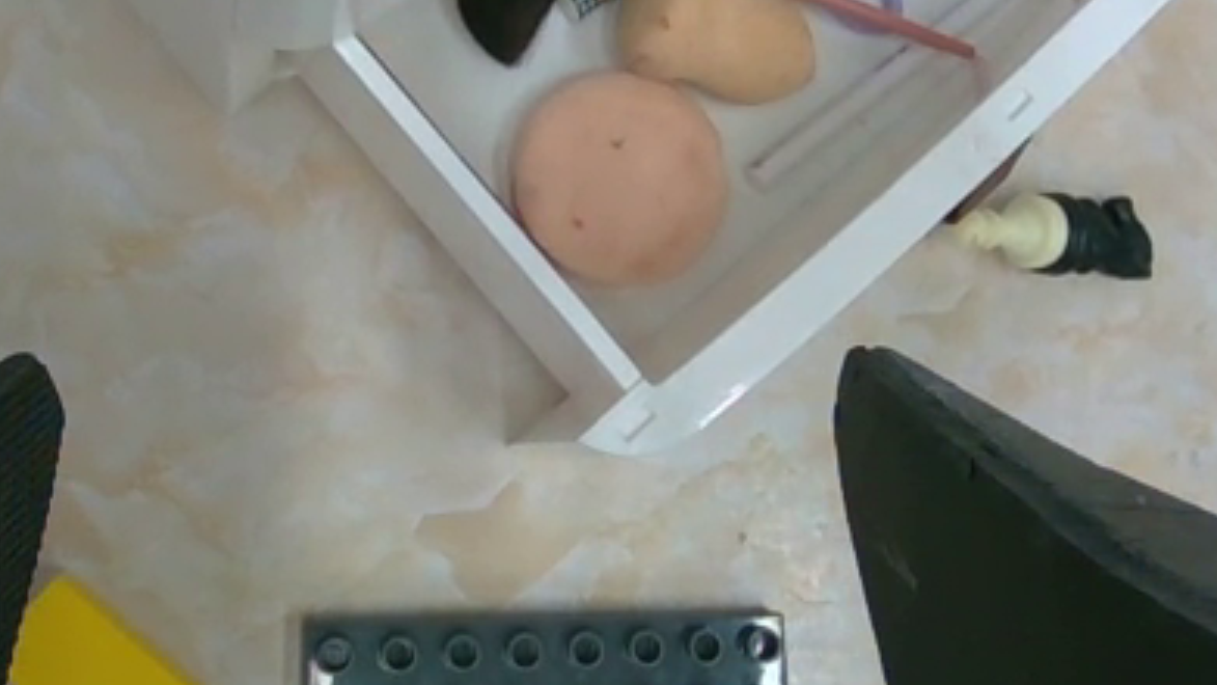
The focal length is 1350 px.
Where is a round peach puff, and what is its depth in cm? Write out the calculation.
Location: (617, 175)
Edge pixels: (512, 180), (729, 180)
Size in pixels = 729 - 512 = 217 px
Actual size ≈ 6.0 cm
Depth = focal length * actual size / size in pixels = 1350 * 6.0 / 217 = 37.3 cm
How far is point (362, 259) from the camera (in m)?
0.365
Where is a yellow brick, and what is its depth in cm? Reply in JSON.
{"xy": [107, 683], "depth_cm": 31.2}
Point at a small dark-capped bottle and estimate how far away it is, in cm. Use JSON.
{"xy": [1056, 228], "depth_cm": 37.5}
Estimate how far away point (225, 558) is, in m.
0.345
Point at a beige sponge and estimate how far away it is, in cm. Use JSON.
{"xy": [714, 20], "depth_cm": 34.7}
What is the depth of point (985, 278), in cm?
39.3
